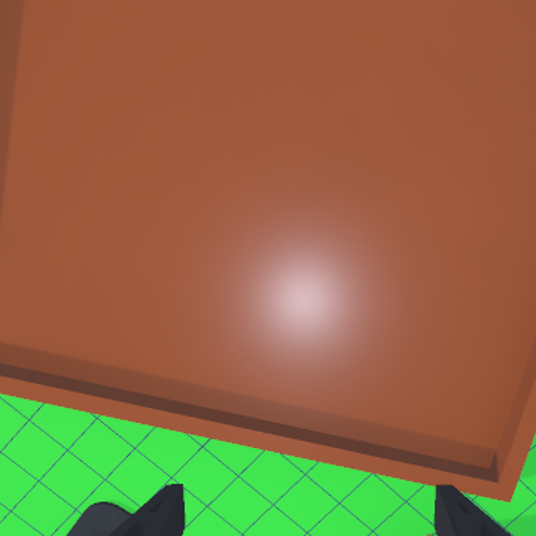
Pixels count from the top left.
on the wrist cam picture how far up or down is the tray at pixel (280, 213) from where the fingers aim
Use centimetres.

up: 6.8

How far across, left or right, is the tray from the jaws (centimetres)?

left: 1.0

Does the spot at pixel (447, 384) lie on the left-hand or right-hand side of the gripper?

right

